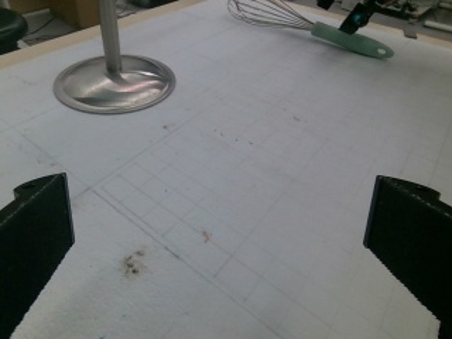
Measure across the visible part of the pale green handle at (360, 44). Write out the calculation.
Physical span ≈ 12.7 cm
Edge pixels: (312, 28), (391, 54)
Apparent span = √((391 − 312)² + (54 − 28)²) = 83 px
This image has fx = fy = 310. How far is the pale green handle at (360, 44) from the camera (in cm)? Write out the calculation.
Distance = focal length × physical span / apparent span = 310 × 12.7 / 83 = 47.4 cm
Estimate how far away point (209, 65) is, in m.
0.428
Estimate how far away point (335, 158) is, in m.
0.298
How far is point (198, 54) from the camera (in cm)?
45.4
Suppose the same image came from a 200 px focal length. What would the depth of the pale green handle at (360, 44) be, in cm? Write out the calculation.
Distance = focal length × physical span / apparent span = 200 × 12.7 / 83 = 30.6 cm
